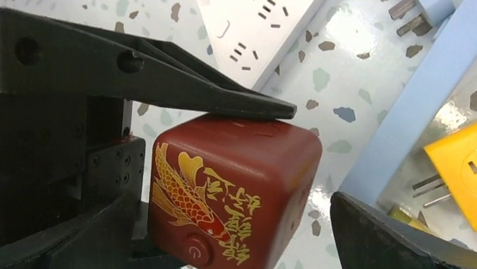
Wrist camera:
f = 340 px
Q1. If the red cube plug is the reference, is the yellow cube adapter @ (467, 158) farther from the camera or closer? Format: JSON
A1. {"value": "farther"}

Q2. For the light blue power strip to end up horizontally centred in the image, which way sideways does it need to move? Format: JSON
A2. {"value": "left"}

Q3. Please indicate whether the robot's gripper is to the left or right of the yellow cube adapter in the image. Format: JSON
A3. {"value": "left"}

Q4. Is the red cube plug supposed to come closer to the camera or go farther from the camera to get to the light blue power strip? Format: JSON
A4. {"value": "farther"}

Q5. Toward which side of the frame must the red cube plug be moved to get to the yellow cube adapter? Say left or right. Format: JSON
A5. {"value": "right"}

